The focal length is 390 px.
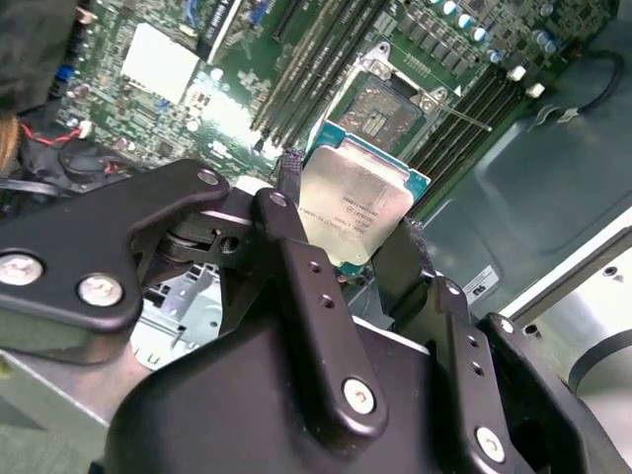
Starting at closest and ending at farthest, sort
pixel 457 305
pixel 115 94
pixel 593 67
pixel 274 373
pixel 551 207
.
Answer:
pixel 274 373, pixel 457 305, pixel 551 207, pixel 593 67, pixel 115 94

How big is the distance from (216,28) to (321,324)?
0.201 m

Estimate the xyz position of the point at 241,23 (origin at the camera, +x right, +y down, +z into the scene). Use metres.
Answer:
(-0.043, -0.125, 0.230)

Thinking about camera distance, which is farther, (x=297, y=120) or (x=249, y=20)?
(x=297, y=120)

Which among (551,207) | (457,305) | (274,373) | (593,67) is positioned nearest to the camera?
(274,373)

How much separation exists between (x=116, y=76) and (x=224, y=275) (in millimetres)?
262

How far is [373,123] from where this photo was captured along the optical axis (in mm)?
310

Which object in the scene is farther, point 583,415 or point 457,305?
point 457,305

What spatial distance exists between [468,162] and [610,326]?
18.8cm

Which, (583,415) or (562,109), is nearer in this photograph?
(583,415)

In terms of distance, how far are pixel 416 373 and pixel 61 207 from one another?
0.078m

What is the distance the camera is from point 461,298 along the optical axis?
118mm

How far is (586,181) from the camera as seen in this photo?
0.222m

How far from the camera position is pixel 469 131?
1.014 ft

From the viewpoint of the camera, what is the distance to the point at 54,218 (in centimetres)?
6.9

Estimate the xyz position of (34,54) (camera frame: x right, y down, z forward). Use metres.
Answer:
(-0.170, -0.109, 0.235)

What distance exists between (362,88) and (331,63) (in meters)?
0.030

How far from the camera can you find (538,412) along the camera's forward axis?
0.090m

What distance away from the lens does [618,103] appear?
0.230m

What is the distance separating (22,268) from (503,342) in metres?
0.108

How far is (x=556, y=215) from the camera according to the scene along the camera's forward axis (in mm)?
230

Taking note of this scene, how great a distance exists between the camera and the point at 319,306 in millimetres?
76

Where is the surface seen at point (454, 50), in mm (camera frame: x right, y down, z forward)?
(101, -133, 280)
